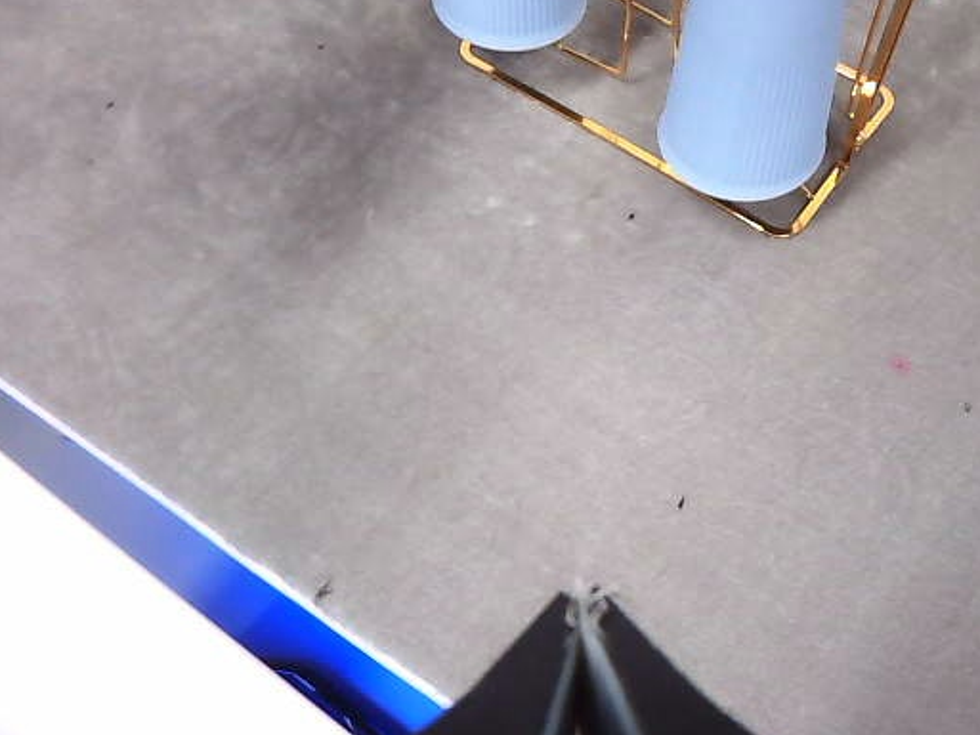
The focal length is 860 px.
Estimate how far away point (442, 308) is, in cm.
43.3
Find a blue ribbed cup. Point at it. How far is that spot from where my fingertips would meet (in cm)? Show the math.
Where the fingertips would meet: pixel (589, 612), depth ≈ 13.4 cm
Blue ribbed cup: pixel (751, 94), depth ≈ 36.4 cm
Ahead = object depth - fingertip depth = 36.4 - 13.4 = 23.0 cm
Right of the fingertips ≈ 6.8 cm
Down from the fingertips ≈ -17.4 cm
Straight-line distance = sqrt(ahead^2 + right^2 + down^2) = sqrt(23.0^2 + 6.8^2 + (-17.4)^2) = 29.6 cm
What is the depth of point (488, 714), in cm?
9.0
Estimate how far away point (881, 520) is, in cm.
39.1
